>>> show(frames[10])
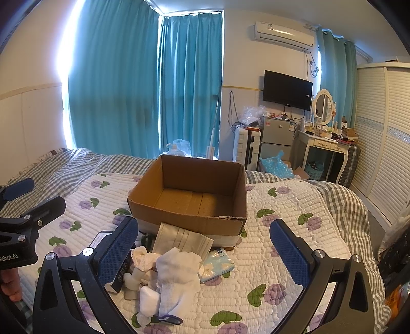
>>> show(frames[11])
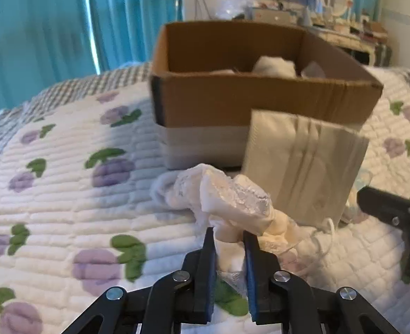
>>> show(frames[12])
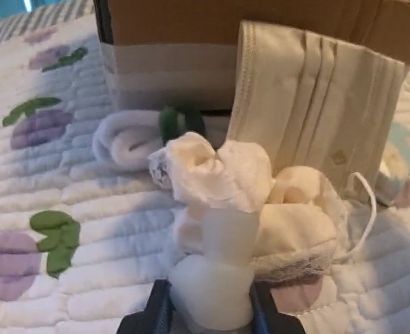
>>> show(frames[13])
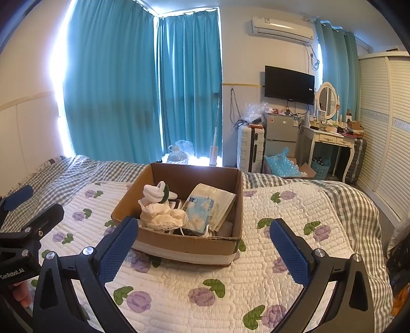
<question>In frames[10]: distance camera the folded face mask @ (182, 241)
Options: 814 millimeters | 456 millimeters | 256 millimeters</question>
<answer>256 millimeters</answer>
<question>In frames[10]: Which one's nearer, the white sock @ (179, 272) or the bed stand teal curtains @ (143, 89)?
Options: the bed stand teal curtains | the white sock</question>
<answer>the white sock</answer>
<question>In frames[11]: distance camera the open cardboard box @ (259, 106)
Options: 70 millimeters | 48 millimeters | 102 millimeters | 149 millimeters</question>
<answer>149 millimeters</answer>
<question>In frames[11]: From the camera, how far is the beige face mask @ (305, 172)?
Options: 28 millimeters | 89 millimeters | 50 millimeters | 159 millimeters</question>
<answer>159 millimeters</answer>
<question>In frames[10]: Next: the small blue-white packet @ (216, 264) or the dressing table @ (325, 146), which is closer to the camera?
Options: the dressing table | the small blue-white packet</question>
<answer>the small blue-white packet</answer>
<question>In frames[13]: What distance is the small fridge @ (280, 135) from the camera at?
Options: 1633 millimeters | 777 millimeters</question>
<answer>1633 millimeters</answer>
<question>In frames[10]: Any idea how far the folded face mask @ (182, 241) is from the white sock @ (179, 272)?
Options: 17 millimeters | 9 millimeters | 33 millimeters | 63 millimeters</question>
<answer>63 millimeters</answer>
